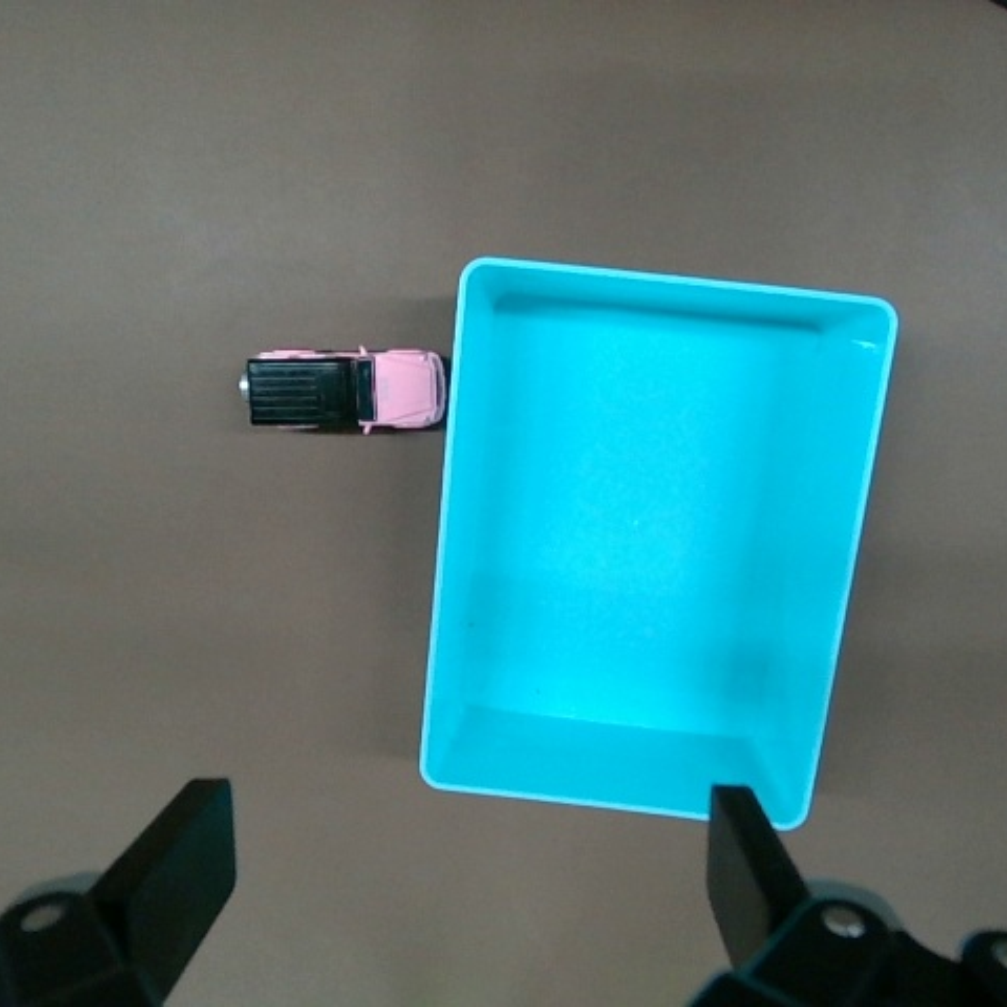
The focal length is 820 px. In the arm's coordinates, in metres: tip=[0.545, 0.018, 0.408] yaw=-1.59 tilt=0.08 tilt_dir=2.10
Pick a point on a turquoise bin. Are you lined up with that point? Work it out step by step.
Turquoise bin: at (663, 435)
Spot straight below the gripper: (549, 500)
Gap right in the picture ≈ 0.079 m
Gap up in the picture ≈ 0.046 m
Picture right, in the arm's axes = (cos(yaw), sin(yaw)) = (cos(-1.59), sin(-1.59)) = (-0.019, -1.000)
Picture up, in the arm's axes = (-sin(yaw), cos(yaw)) = (1.000, -0.019)
Move = gap right * picture right + gap up * picture up = 0.079 * (-0.019, -1.000) + 0.046 * (1.000, -0.019) = (0.044, -0.080) m
Goal = tip + move = (0.545, 0.018) + (0.044, -0.080) = (0.589, -0.062) m
Length of the move = sqrt(0.044^2 + (-0.080)^2) = 0.091 m
Lined up (within 0.02 m)? 0.091 >= 0.02, so no
